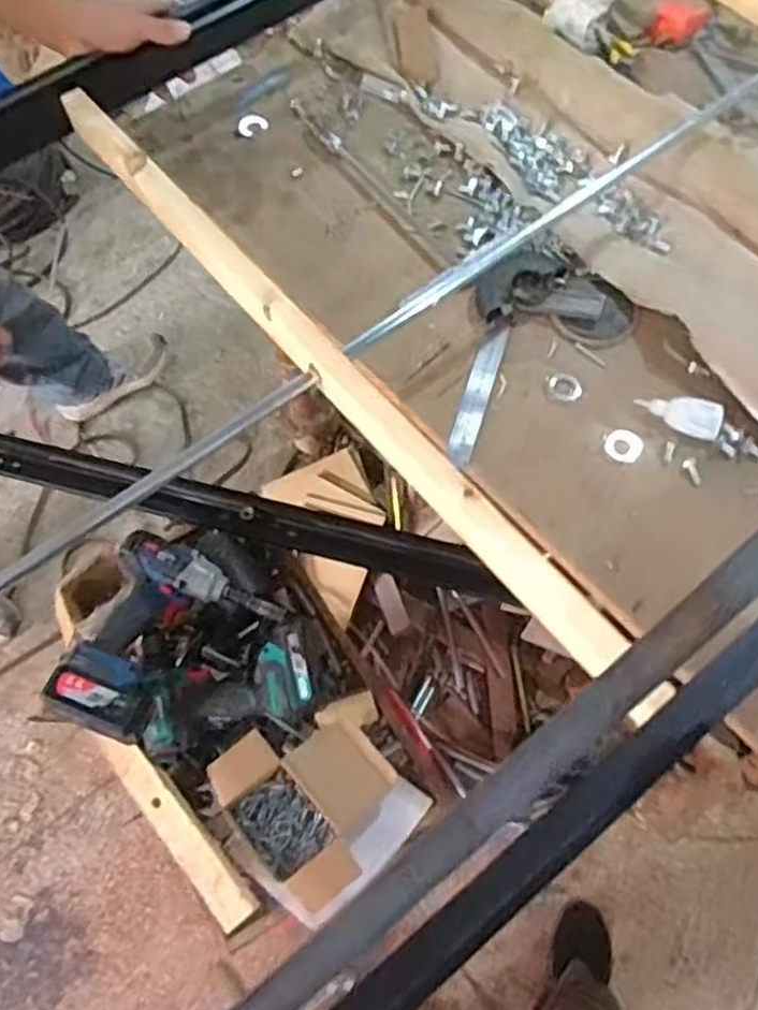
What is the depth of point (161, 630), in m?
0.89
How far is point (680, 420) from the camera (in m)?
0.79
